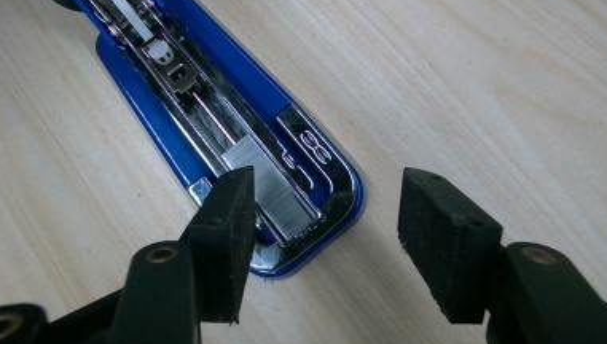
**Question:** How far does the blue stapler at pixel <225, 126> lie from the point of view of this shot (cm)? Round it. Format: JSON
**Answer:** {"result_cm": 13}

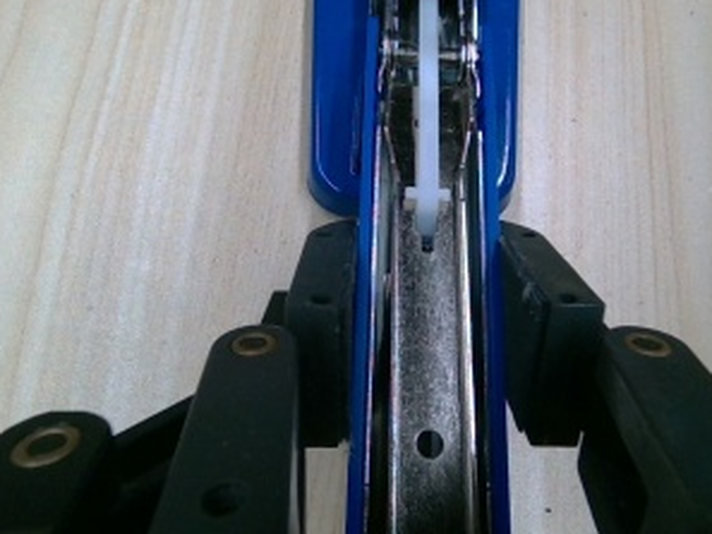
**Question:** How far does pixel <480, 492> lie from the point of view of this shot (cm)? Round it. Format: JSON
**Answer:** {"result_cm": 7}

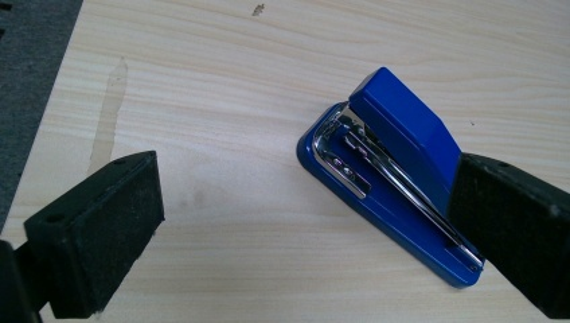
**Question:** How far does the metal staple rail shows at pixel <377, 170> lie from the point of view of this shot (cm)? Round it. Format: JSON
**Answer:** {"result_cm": 16}

